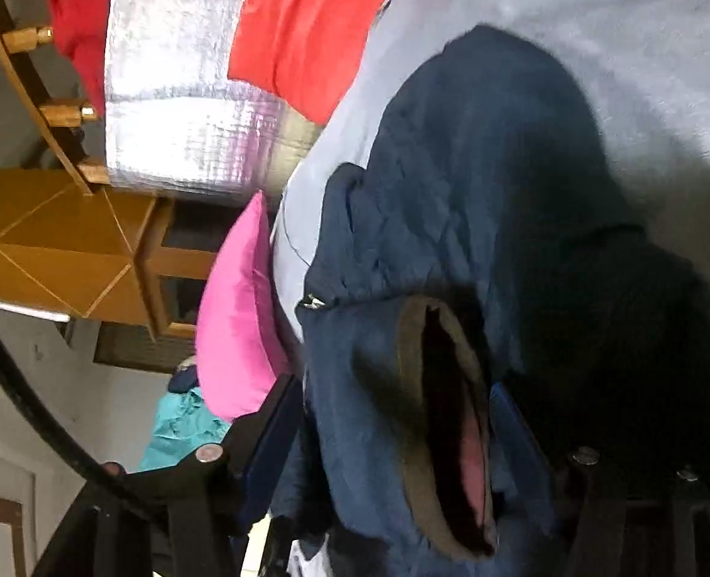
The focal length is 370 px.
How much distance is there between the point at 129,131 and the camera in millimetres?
792

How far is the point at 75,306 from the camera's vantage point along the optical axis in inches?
40.61

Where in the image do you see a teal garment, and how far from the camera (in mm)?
[174,431], 977 mm

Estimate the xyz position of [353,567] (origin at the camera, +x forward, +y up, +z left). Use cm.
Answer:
(29.8, -28.0, 0.9)

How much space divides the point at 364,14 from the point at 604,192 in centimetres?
54.1

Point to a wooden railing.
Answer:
(16, 37)

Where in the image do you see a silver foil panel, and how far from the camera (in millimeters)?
(174, 37), 627 millimeters

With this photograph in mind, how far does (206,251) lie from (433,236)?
92.2 cm

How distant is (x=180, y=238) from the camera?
38.83 inches

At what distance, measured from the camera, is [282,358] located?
630mm

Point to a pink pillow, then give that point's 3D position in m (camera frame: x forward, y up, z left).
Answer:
[234, 328], at (0.606, -0.067, 0.204)

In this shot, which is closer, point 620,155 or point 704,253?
point 704,253

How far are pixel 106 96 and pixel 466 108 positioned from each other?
0.952m

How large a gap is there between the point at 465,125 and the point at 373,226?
11.9cm

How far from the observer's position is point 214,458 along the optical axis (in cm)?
7.7

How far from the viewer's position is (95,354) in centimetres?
366.1

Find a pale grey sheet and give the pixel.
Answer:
(688, 37)

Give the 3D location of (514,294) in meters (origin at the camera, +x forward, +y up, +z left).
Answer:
(0.121, -0.002, -0.055)

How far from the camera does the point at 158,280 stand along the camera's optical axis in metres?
0.979

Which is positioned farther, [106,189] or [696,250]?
[106,189]

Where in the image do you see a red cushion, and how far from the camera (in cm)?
(313,7), 50.6 cm

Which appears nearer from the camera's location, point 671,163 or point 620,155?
point 671,163

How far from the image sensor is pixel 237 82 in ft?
2.506
